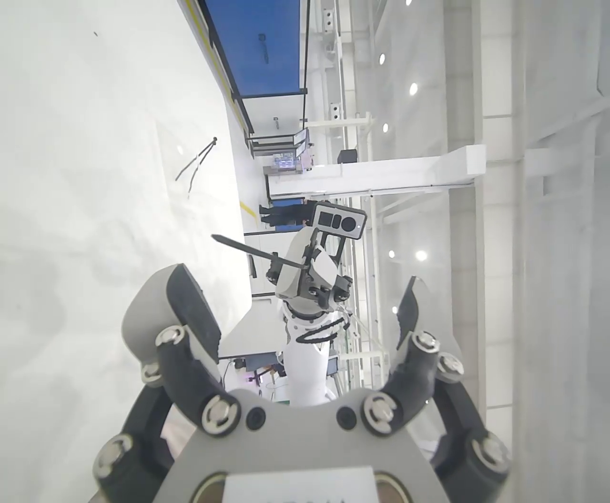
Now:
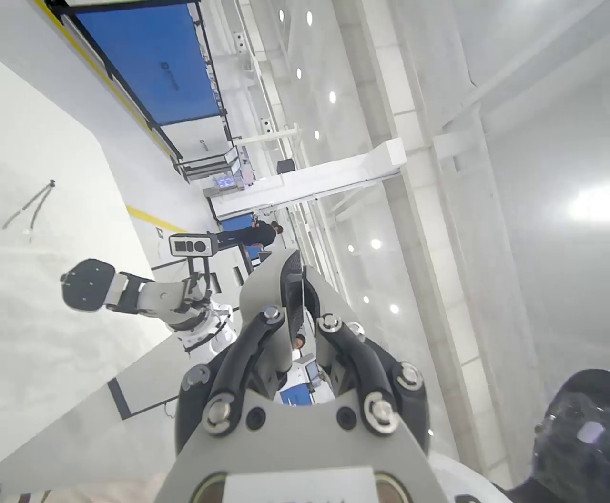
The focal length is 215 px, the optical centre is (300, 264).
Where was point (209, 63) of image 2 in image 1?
[305, 38]
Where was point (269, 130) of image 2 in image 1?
[336, 116]
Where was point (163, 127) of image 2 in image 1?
[244, 100]
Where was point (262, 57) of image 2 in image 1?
[347, 38]
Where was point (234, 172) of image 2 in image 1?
[297, 154]
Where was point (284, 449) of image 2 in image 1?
on the gripper
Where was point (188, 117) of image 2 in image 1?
[269, 92]
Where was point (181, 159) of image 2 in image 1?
[252, 134]
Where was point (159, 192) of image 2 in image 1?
hidden
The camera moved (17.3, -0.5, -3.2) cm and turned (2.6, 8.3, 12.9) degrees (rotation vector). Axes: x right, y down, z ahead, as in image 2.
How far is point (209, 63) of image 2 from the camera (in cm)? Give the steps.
Same point in image 1: (305, 38)
Lens distortion: small
Corrected for the turn = (305, 38) rotated by (-2.6, -8.3, -12.9) degrees = (226, 60)
Shift in x = 226 - 209 = 17 px
Pixels from centre = 226 - 300 = -74 px
Depth = (focal length * move right - pixels from centre * move ahead) / shift = (215 * 17.3 - (-74) * (-3.2)) / 17 = (3719.5 - 236.8) / 17 = 3482.7 / 17 = 204.9 cm
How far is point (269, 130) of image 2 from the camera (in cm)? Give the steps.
Same point in image 1: (336, 116)
Lens distortion: small
Corrected for the turn = (336, 116) rotated by (-2.6, -8.3, -12.9) degrees = (273, 130)
Shift in x = 273 - 269 = 4 px, too small to triangulate
Estimated depth ~ 464.3 cm
